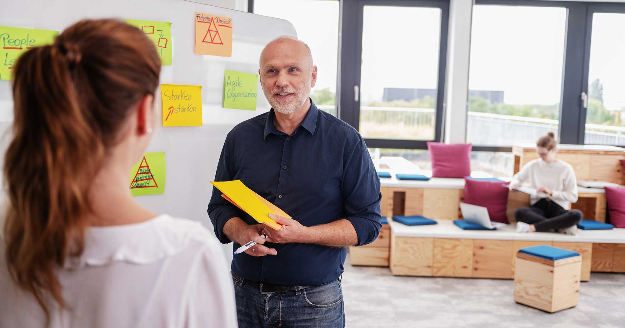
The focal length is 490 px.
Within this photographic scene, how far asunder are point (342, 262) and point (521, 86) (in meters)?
4.17

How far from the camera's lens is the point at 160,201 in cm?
182

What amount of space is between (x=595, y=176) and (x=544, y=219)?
95cm

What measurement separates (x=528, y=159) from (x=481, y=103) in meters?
0.81

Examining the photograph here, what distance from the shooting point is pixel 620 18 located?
5000 mm

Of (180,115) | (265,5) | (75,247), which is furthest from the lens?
(265,5)

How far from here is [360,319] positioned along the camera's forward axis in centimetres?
315

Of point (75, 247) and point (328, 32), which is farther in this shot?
point (328, 32)

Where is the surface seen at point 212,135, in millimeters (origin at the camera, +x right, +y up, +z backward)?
(-399, 115, -1948)

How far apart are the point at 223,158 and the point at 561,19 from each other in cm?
459

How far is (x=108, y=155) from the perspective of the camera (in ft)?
1.97

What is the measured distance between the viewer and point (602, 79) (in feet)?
16.5

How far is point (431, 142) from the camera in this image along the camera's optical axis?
492cm

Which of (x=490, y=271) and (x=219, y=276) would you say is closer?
(x=219, y=276)

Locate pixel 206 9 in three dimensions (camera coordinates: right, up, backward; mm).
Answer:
(-409, 598, -1877)

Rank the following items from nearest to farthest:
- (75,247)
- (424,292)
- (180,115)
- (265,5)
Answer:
1. (75,247)
2. (180,115)
3. (424,292)
4. (265,5)

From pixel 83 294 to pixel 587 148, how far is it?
4973mm

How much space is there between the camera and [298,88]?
5.13 ft

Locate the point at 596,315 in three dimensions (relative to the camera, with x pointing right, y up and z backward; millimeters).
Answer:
(1924, -1024, -3295)

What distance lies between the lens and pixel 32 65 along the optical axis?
580 mm

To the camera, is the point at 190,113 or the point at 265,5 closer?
the point at 190,113

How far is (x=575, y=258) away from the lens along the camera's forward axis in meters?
3.44

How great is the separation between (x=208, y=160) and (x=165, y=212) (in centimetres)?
27
